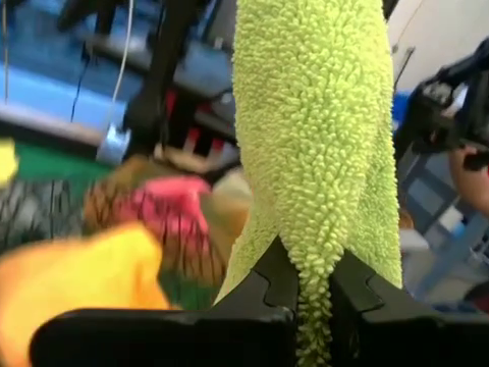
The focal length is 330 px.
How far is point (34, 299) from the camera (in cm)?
29.7
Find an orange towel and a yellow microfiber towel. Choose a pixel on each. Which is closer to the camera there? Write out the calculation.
Orange towel: at (57, 276), depth: about 31.2 cm
Yellow microfiber towel: at (313, 74), depth: about 8.8 cm
Compare the depths: 8.8 < 31.2
Closer: yellow microfiber towel
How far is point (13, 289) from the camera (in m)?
0.30
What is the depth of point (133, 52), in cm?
104.9
